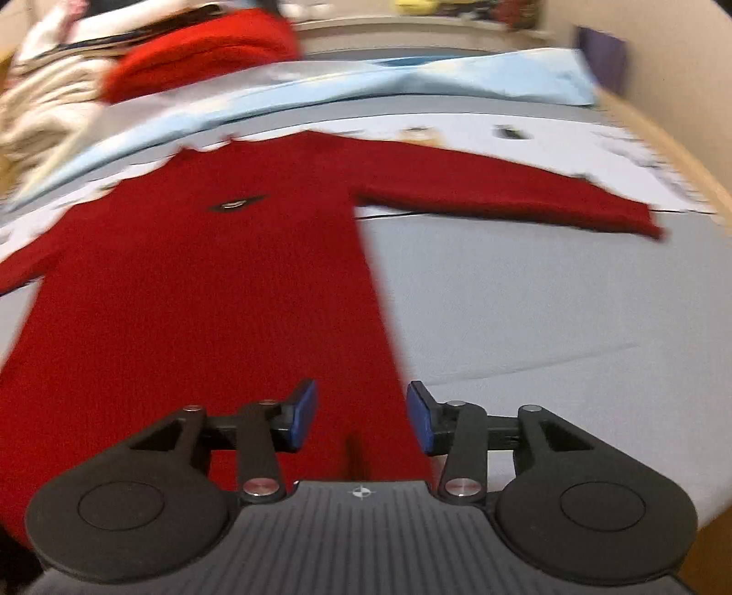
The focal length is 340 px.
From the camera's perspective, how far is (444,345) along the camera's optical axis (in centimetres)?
27.0

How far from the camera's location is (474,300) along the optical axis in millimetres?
301

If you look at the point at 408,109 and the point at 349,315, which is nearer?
the point at 349,315

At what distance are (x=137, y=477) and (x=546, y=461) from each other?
0.282 feet

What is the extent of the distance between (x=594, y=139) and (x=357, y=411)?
2.415 feet

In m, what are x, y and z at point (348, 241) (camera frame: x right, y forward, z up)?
(-0.016, 0.356, 0.070)

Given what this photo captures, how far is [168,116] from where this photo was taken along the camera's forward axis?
724 millimetres

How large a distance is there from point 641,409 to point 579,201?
0.315 m

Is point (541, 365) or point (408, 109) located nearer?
point (541, 365)

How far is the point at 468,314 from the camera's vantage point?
291 millimetres

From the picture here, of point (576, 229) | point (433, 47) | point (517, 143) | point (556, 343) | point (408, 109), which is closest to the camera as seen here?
point (556, 343)

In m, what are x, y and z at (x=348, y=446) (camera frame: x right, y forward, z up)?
(-0.010, 0.220, -0.094)

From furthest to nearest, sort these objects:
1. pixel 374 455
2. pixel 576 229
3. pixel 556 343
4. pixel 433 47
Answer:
pixel 433 47 > pixel 576 229 > pixel 556 343 > pixel 374 455

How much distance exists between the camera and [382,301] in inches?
11.94

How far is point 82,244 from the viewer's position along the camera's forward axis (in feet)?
1.355

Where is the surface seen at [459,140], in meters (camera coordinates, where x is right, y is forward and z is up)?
(0.163, 0.518, 0.286)

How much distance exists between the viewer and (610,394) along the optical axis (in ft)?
0.719

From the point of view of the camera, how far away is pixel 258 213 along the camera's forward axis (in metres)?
0.398

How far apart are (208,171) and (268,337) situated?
1.174 ft

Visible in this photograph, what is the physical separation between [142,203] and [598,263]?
65.3 cm

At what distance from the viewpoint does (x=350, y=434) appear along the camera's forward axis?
0.226 m

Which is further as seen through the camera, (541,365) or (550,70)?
(550,70)

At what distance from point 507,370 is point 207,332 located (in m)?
0.258
